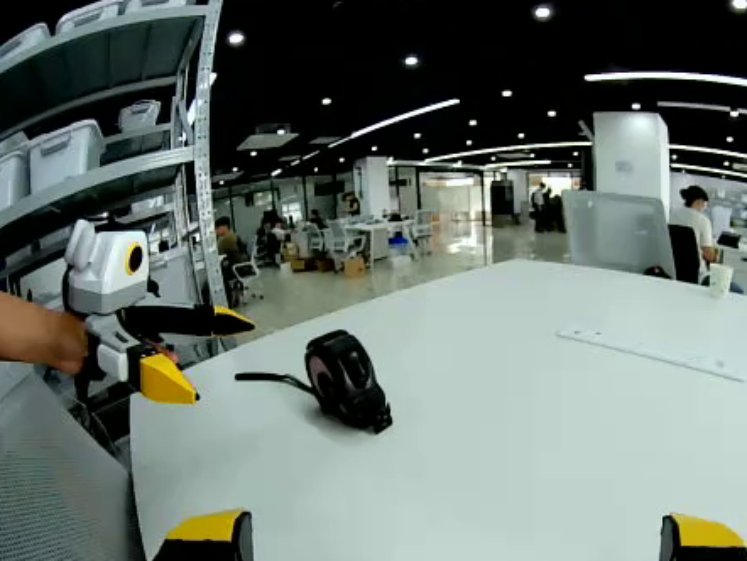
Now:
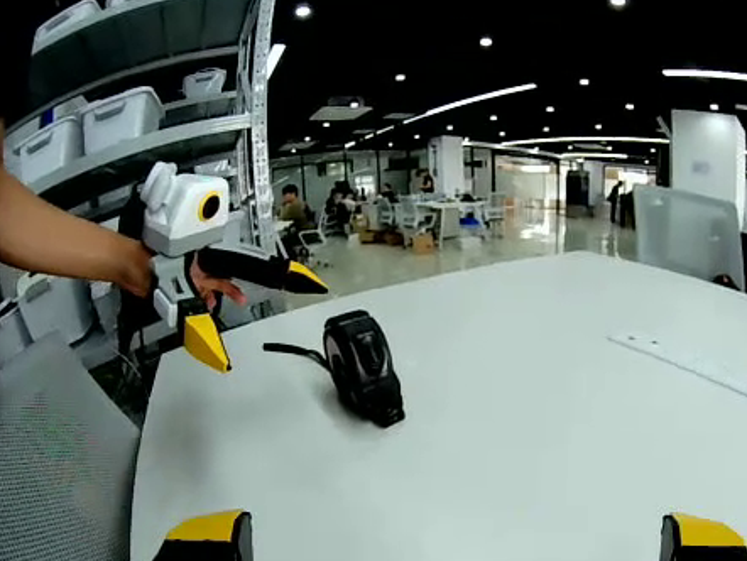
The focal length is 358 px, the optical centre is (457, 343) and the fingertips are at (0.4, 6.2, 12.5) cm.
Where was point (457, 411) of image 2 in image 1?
[437, 412]
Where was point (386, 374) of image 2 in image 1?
[370, 385]
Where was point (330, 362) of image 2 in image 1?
[312, 382]
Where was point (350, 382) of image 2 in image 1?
[338, 396]
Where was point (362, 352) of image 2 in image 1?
[350, 367]
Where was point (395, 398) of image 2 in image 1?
[382, 406]
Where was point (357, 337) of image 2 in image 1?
[345, 353]
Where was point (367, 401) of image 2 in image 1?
[357, 411]
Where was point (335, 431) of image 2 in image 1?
[325, 442]
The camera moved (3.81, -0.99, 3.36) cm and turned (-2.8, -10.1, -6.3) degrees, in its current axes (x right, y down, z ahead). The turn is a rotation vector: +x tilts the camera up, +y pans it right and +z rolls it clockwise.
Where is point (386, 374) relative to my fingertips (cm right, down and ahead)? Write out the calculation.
In image 1: (370, 385)
Lens distortion: small
Corrected for the turn = (370, 385) rotated by (2.8, 10.1, 6.3) degrees = (432, 360)
Parallax in x = 432 - 386 = 46 px
Pixels from centre = 432 - 457 = -25 px
Depth = (focal length * move right - pixels from centre * move ahead) / parallax = (358 * 3.81 - (-25) * 3.36) / 46 = (1363.98 - (-84)) / 46 = 1447.98 / 46 = 31.5 cm
Right of the camera = (x - centre x) * depth / focal length = (386 - 457) * 31.5 / 358 = -6.2 cm
Down from the camera = (y - centre y) * depth / focal length = (374 - 343) * 31.5 / 358 = 2.7 cm
From the fingertips = (right, down, depth) - fingertips = (-6.2, 2.7, 31.5) - (0.4, 6.2, 12.5) = (-6.6, -3.5, 19.0) cm
Between the fingers? no
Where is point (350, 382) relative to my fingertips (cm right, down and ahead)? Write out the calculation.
In image 1: (338, 396)
Lens distortion: small
Corrected for the turn = (338, 396) rotated by (2.8, 10.1, 6.3) degrees = (401, 367)
Parallax in x = 401 - 350 = 51 px
Pixels from centre = 401 - 457 = -56 px
Depth = (focal length * move right - pixels from centre * move ahead) / parallax = (358 * 3.81 - (-56) * 3.36) / 51 = (1363.98 - (-188.16)) / 51 = 1552.14 / 51 = 30.4 cm
Right of the camera: about -9.4 cm
Down from the camera: about 3.5 cm
From the fingertips = (right, down, depth) - fingertips = (-9.4, 3.5, 30.4) - (0.4, 6.2, 12.5) = (-9.8, -2.7, 17.9) cm
Between the fingers? no
